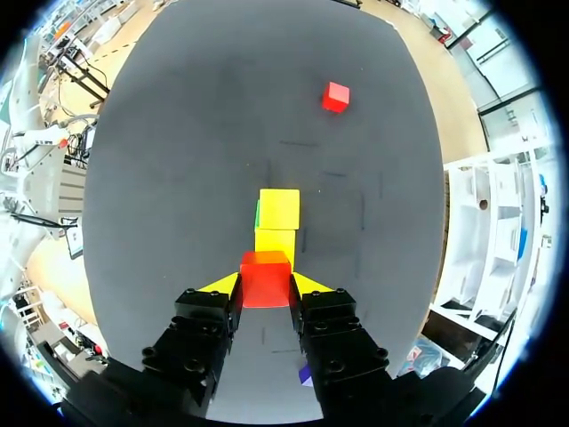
Range to point (174,112)? Answer: roughly 22.3 centimeters
In terms of distance from the camera, does the red cube seen at (265,278) exceed point (371,105)? Reply YES or NO. Answer: NO
How far away does point (351,222) sit from the point where this was shot? Answer: roughly 23.4 centimeters
How far away does point (347,318) sit from the point where this was shot? Answer: roughly 6.6 centimeters
